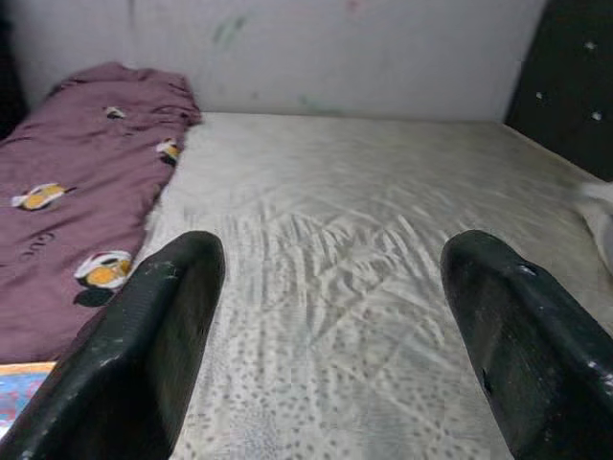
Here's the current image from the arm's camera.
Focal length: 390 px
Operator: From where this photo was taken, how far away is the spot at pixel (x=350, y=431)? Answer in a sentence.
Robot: The depth is 45.1 cm.
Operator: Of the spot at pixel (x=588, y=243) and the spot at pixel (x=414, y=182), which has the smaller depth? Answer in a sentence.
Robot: The spot at pixel (x=588, y=243) sits closer.
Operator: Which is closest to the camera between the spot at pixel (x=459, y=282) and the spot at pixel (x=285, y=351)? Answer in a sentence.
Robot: The spot at pixel (x=459, y=282) is the nearer one.
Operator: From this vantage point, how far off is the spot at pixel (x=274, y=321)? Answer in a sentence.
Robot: It's 58.5 cm away.
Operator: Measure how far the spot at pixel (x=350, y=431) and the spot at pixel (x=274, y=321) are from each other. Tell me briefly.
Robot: Somewhere around 19.4 cm.
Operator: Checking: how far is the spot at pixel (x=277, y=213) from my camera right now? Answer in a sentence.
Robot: It's roughly 84.6 cm from the lens.
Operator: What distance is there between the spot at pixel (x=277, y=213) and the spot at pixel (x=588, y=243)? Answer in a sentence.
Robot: The distance is about 69.2 cm.
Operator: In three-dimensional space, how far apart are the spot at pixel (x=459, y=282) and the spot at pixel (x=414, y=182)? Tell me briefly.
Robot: 98.9 cm
